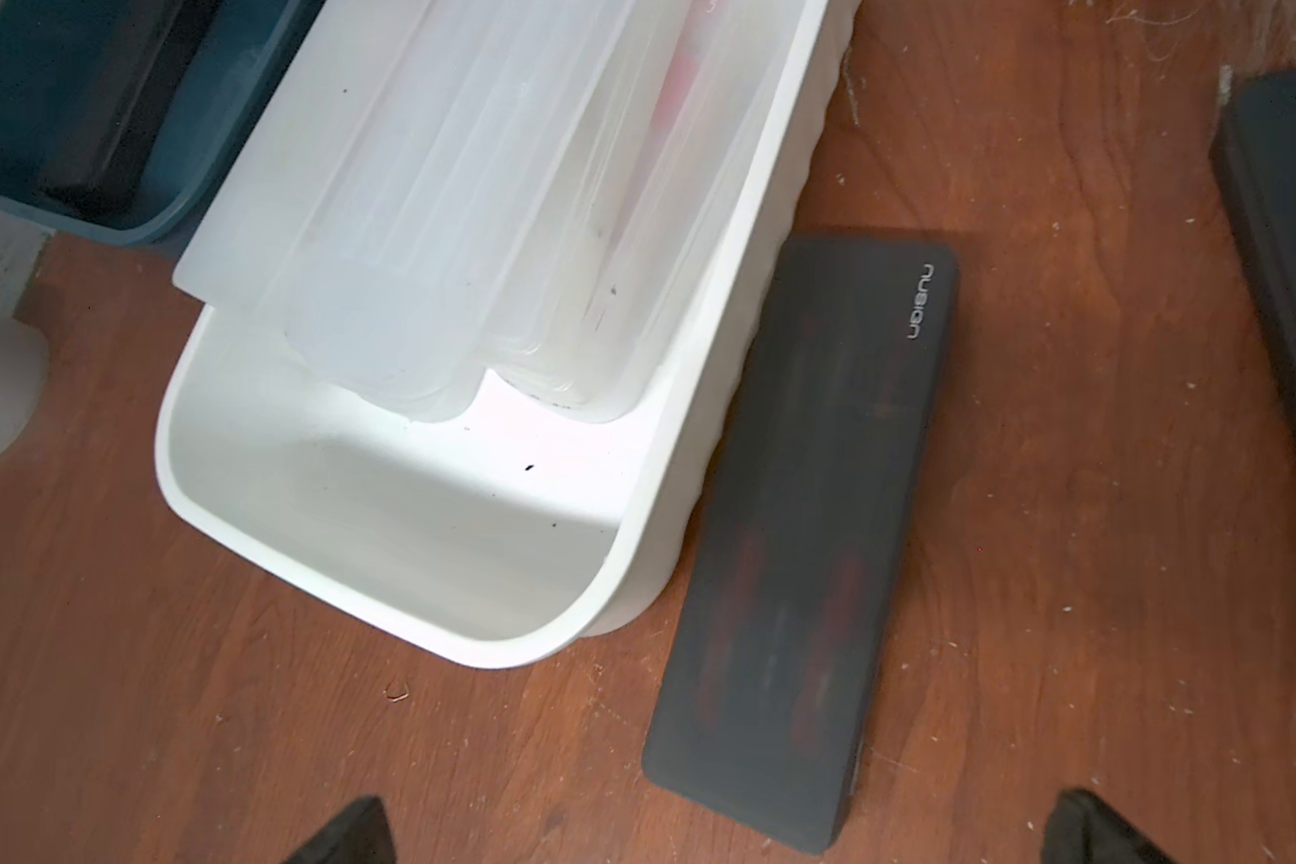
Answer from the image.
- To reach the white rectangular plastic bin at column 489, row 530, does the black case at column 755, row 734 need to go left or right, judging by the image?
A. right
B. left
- B
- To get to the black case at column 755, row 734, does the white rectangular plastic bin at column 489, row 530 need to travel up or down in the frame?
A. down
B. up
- A
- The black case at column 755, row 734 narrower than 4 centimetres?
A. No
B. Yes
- A
